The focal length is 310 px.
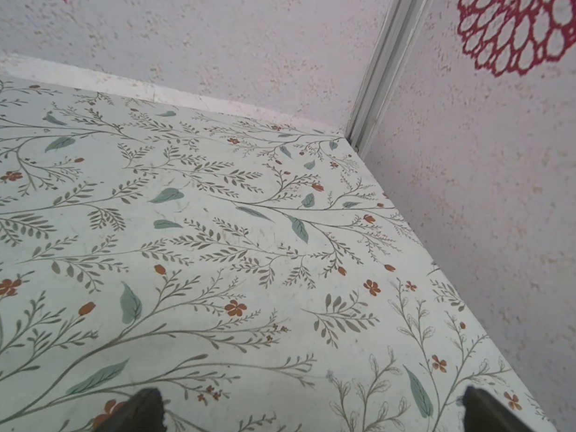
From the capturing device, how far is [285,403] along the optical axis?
19.2cm

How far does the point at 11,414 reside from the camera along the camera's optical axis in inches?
6.34

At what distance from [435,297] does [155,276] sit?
0.826 ft

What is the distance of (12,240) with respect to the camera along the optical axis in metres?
0.234

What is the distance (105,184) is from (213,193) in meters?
0.094

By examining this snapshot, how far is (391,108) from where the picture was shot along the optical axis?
20.83 inches

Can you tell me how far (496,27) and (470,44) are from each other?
3.4cm

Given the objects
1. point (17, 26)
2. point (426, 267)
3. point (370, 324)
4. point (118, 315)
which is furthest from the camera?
point (17, 26)

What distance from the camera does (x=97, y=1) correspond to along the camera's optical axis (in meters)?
0.419

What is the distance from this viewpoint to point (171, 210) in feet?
0.975

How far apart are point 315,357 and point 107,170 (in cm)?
25.2

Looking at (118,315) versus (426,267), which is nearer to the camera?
(118,315)

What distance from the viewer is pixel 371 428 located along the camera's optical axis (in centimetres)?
19.1

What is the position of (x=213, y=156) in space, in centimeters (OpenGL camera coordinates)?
(-8.6, 6.5, -38.3)

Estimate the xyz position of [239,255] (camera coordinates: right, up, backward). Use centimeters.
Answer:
(-4.0, -3.3, -27.5)

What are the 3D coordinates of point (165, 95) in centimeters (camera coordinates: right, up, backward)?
(-17.6, 16.5, -48.6)

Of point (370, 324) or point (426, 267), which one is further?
point (426, 267)

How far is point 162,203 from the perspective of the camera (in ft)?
0.989

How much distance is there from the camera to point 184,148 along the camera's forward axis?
0.381 meters

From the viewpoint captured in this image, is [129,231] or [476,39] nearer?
[129,231]

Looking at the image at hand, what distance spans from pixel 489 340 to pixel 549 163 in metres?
0.175

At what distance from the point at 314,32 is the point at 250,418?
0.490 metres

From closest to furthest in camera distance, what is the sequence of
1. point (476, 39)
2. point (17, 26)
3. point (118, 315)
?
1. point (118, 315)
2. point (476, 39)
3. point (17, 26)
